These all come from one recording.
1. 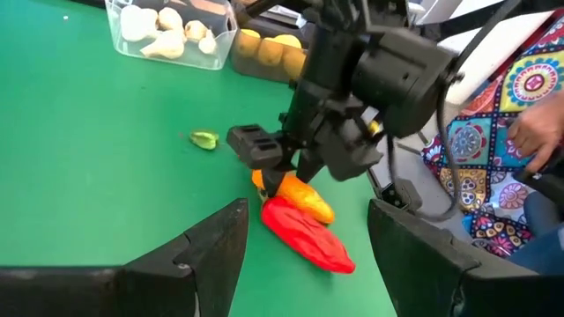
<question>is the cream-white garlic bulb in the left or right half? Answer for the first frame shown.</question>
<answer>Left.</answer>
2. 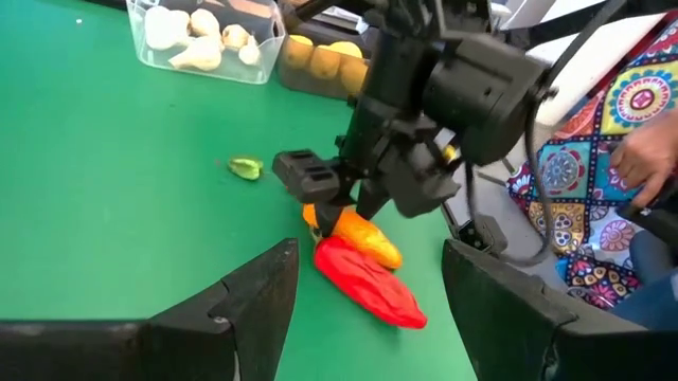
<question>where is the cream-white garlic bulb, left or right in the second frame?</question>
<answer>Left.</answer>
